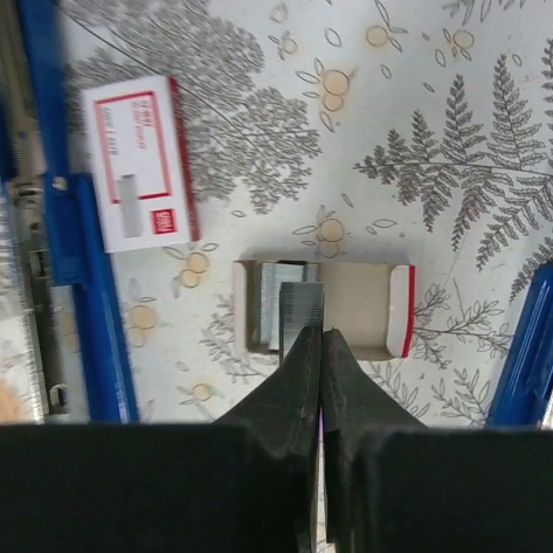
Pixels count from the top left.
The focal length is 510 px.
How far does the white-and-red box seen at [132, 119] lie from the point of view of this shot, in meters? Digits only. 0.206
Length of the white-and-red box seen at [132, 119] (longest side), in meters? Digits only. 0.068
